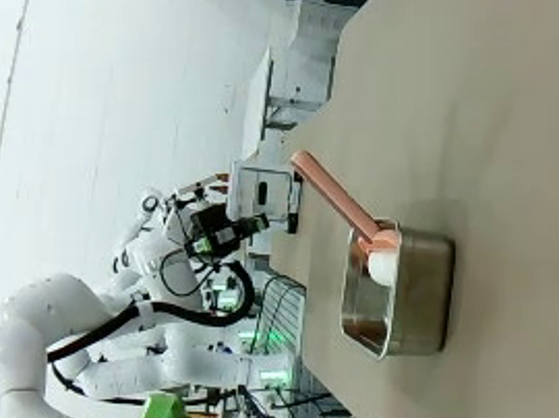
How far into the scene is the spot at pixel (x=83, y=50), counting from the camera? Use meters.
5.122 meters or so.
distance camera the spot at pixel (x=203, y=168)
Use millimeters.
Maybe 5379 millimeters.
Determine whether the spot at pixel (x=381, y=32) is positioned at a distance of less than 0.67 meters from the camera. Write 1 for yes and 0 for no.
0
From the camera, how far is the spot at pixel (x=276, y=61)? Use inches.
Roughly 179.1 inches.
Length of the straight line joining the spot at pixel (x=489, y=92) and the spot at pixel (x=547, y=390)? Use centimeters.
That's roughly 27.3 centimeters.
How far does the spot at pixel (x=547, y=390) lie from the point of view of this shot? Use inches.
Close to 18.2 inches.
